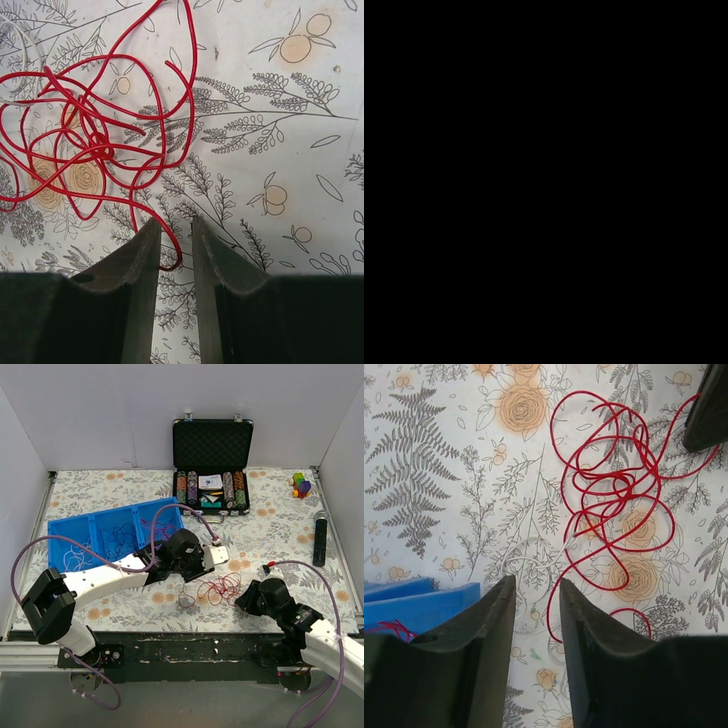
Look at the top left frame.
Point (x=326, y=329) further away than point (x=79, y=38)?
no
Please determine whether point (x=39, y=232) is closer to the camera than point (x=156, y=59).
no
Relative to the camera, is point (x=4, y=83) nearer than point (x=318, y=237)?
no
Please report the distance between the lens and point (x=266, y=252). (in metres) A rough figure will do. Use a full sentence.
Looking through the camera, point (x=266, y=252) is about 0.14 m away.
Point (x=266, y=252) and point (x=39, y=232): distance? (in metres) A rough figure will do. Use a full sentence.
Measured in 3D, the distance from point (x=266, y=252) to point (x=39, y=232) is 0.17 m.
